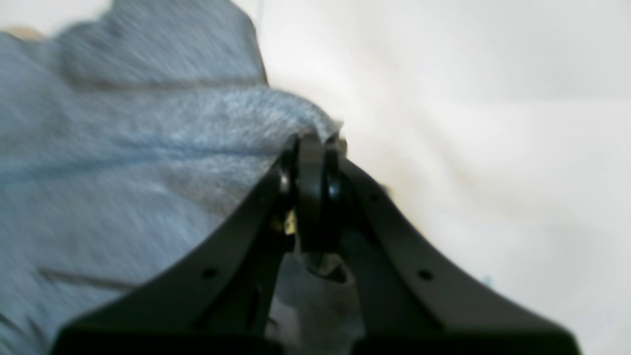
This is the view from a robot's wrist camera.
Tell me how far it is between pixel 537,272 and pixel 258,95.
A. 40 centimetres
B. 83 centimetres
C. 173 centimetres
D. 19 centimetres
D

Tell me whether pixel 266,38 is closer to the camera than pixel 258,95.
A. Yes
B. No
B

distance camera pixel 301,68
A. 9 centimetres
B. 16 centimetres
B

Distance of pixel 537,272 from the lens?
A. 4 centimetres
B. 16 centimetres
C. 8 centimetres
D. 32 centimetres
B

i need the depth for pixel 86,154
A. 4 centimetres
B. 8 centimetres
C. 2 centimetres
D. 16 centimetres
D

